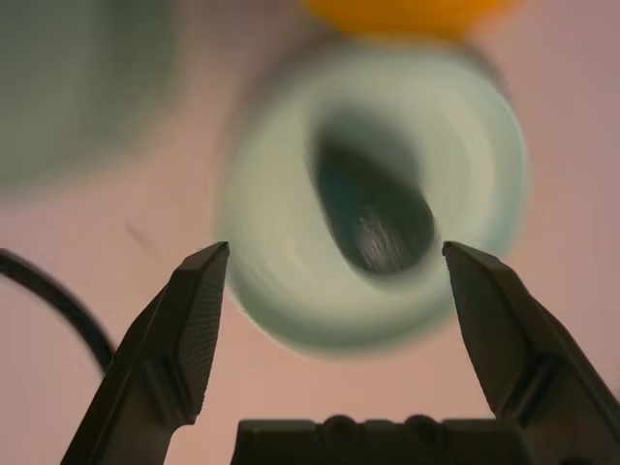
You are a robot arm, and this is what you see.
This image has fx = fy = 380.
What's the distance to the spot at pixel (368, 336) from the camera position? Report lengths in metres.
About 0.267 m.

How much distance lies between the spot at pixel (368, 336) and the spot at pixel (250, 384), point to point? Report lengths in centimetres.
About 10.3 cm.

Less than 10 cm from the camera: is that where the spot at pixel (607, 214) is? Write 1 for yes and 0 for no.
0

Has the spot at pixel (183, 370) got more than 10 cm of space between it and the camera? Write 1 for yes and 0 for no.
0

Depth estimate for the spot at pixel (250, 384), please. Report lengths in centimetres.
About 29.8 cm.

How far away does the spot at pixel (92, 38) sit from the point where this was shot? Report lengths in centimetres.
About 17.8 cm.

